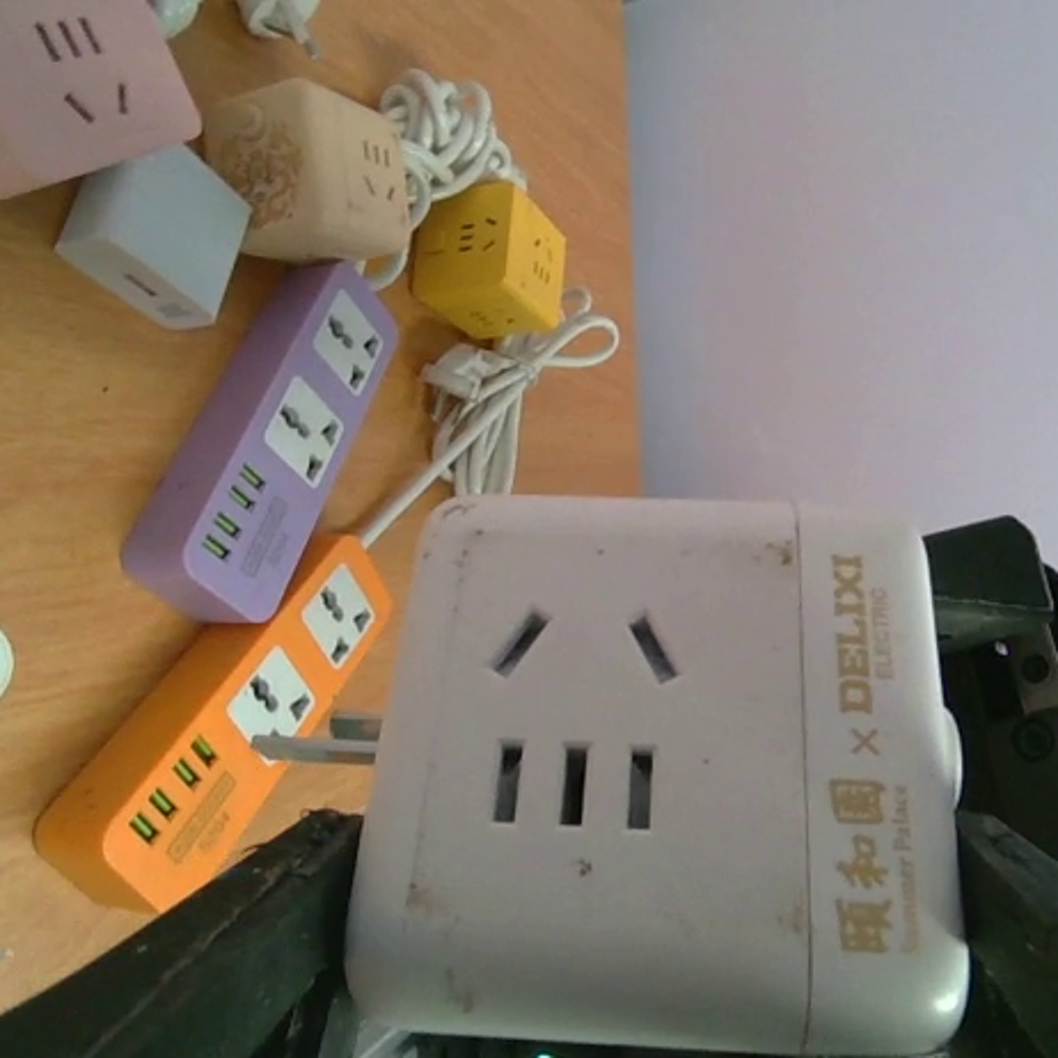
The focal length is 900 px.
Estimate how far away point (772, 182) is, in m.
0.761
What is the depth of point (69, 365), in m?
0.299
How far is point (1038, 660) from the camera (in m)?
0.178
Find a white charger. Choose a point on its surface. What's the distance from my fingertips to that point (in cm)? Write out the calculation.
Where the fingertips would meet: pixel (649, 860), depth ≈ 9.5 cm
White charger: pixel (154, 230), depth ≈ 29.9 cm
Ahead = object depth - fingertip depth = 29.9 - 9.5 = 20.4 cm
Right of the fingertips ≈ -16.5 cm
Down from the fingertips ≈ -13.9 cm
Straight-line distance = √(ahead² + right² + down²) = √(20.4² + (-16.5)² + (-13.9)²) = 29.7 cm
